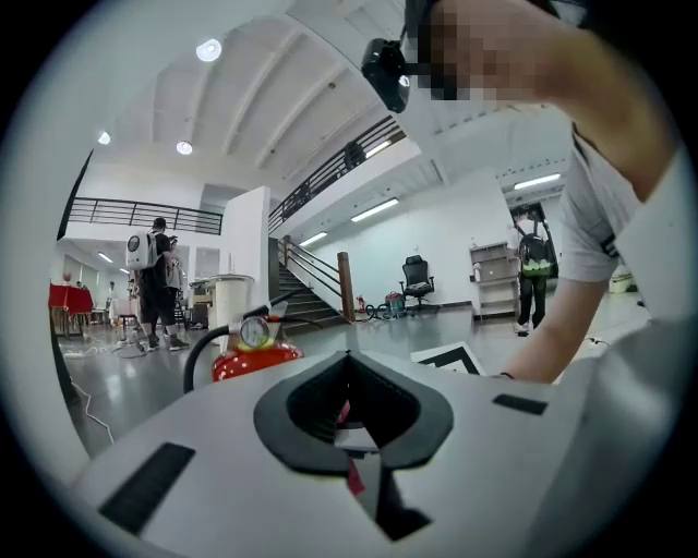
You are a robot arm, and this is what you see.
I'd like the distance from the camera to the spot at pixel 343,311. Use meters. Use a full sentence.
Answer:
The range from the camera to the spot at pixel 343,311 is 2.948 m.
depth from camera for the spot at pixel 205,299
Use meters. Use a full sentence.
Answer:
Measured from the camera, the spot at pixel 205,299 is 1.611 m away.
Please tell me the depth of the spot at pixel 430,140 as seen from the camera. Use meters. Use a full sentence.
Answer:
The spot at pixel 430,140 appears at a camera distance of 1.748 m.
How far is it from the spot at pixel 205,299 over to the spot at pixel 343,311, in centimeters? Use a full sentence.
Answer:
The Euclidean distance from the spot at pixel 205,299 to the spot at pixel 343,311 measures 213.9 cm.
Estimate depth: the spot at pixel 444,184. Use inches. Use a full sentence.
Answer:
The spot at pixel 444,184 has a depth from the camera of 111.4 in.
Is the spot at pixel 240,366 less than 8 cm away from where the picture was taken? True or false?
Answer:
false
